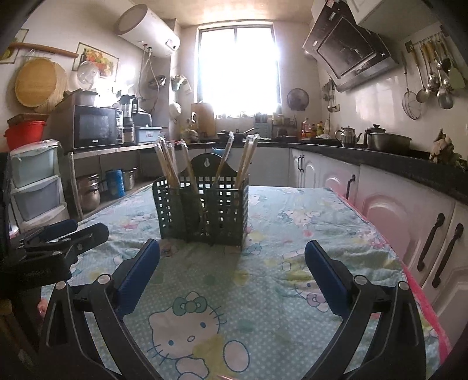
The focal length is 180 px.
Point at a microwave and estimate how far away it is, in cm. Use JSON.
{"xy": [101, 123], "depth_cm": 87.6}
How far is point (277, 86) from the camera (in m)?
2.068
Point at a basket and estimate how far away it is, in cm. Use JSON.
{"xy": [223, 223], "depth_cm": 31.2}
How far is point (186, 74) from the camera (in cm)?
204.8
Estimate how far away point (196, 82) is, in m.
2.142
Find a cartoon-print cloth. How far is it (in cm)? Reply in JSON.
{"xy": [251, 314], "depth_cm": 17.2}
